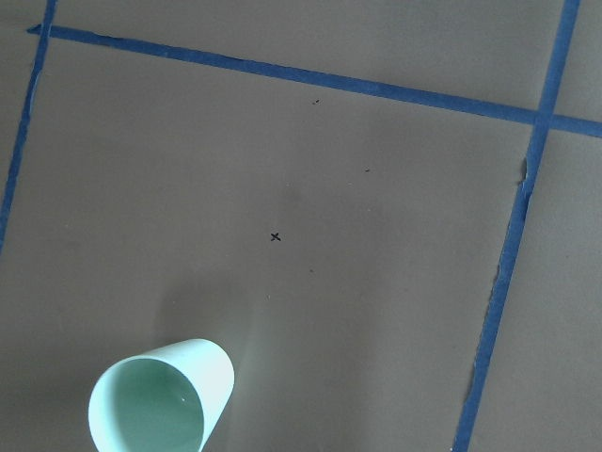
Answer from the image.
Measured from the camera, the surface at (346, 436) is 32.1cm away.
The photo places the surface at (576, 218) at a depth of 29.6cm.
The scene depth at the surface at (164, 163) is 34.7cm.
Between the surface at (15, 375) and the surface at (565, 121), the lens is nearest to the surface at (565, 121).
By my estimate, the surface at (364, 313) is 31.9cm from the camera.
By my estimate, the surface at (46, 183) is 36.5cm from the camera.
